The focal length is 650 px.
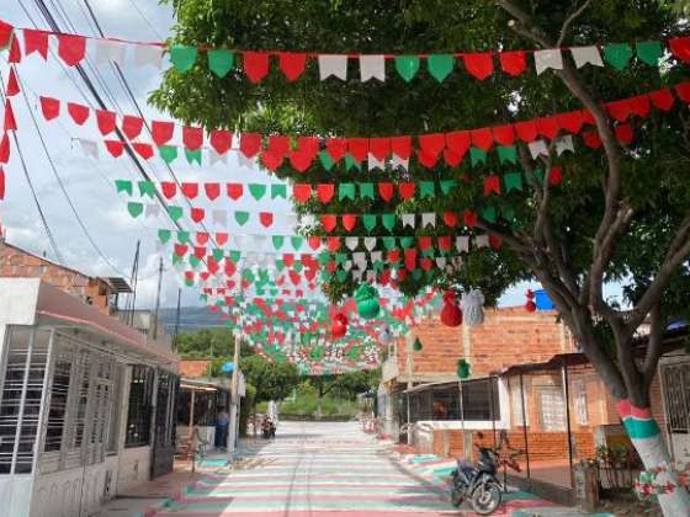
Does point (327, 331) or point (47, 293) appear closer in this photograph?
point (47, 293)

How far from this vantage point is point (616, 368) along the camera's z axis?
7.62 m

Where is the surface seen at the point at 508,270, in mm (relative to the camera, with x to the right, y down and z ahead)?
(2771, 198, 10832)

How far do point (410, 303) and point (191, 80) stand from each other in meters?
12.1

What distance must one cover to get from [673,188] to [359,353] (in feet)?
94.7

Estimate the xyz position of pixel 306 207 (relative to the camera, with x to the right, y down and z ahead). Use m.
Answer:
(-0.67, -0.89, 11.20)

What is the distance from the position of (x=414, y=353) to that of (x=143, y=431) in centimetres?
1622

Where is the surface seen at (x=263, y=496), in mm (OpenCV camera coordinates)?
(-1745, 5102, 13889)

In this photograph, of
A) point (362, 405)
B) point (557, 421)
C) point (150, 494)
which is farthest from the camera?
point (362, 405)

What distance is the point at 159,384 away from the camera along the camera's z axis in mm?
17470

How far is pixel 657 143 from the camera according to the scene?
686cm

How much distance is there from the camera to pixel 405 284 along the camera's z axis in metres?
11.8

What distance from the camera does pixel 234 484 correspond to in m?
16.4

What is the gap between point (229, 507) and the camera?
12406mm

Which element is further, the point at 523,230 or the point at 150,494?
the point at 150,494

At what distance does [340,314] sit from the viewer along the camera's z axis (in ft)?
50.5

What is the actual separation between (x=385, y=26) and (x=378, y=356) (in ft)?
118

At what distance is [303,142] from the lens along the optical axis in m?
6.95

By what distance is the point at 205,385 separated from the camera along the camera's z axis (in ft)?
88.1

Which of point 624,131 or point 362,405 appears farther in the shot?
point 362,405

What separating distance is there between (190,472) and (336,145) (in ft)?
50.0

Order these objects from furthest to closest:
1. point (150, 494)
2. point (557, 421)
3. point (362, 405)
point (362, 405)
point (557, 421)
point (150, 494)

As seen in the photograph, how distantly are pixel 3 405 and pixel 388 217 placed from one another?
585 cm
